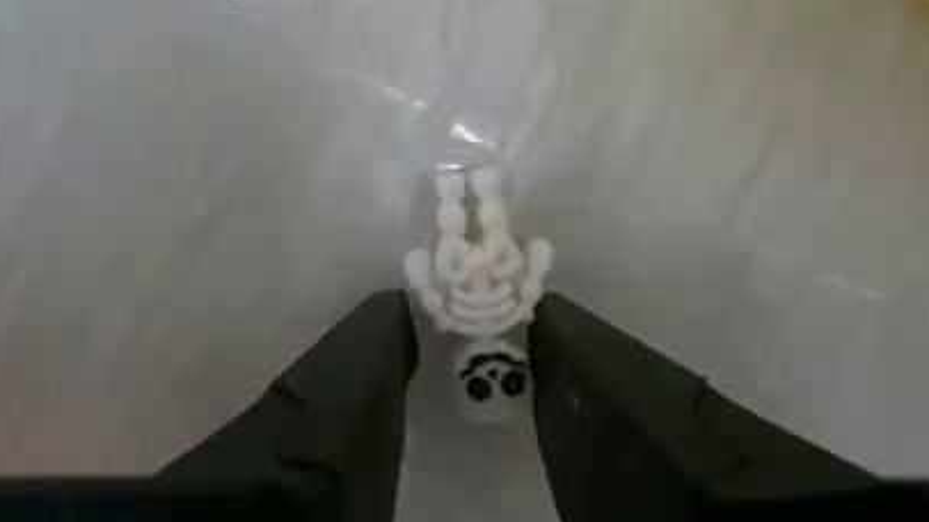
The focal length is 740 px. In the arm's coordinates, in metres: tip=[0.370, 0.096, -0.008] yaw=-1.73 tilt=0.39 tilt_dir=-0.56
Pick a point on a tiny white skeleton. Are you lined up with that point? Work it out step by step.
Tiny white skeleton: at (477, 273)
Spot straight below the gripper: (466, 324)
Offset right in the picture ≈ -0.001 m
Offset up in the picture ≈ 0.009 m
Picture right, in the arm's axes = (cos(yaw), sin(yaw)) = (cos(-1.73), sin(-1.73)) = (-0.159, -0.987)
Picture up, in the arm's axes = (-sin(yaw), cos(yaw)) = (0.987, -0.159)
Move = offset right × picture right + offset up × picture up = -0.001 × (-0.159, -0.987) + 0.009 × (0.987, -0.159) = (0.009, 0.000) m
New position = tip + move = (0.370, 0.096) + (0.009, 0.000) = (0.379, 0.096) m
Distance to move = √(0.009² + 0.000²) = 0.009 m
Lined up (within 0.02 m)? 0.009 < 0.02, so yes
